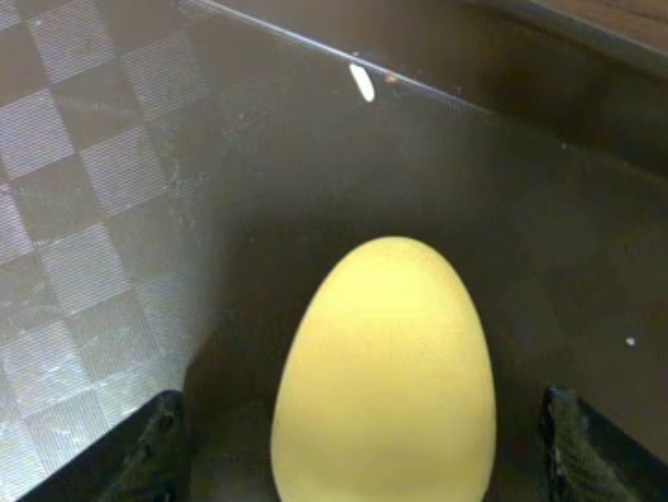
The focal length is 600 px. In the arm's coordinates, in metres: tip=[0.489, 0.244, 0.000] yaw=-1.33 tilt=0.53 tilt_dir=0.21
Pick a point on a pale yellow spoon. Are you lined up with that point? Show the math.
Pale yellow spoon: at (383, 436)
Going straight down, the gripper lands at: (350, 442)
Gap right in the picture ≈ 0.005 m
Gap up in the picture ≈ 0.003 m
Picture right, in the arm's axes = (cos(yaw), sin(yaw)) = (cos(-1.33), sin(-1.33)) = (0.238, -0.971)
Picture up, in the arm's axes = (-sin(yaw), cos(yaw)) = (0.971, 0.238)
Move = gap right · picture right + gap up · picture up = 0.005 · (0.238, -0.971) + 0.003 · (0.971, 0.238) = (0.004, -0.004) m
Target = tip + move = (0.489, 0.244) + (0.004, -0.004) = (0.493, 0.240) m
Distance to move = √(0.004² + (-0.004)²) = 0.006 m
Lined up (within 0.02 m)? 0.006 < 0.02, so yes
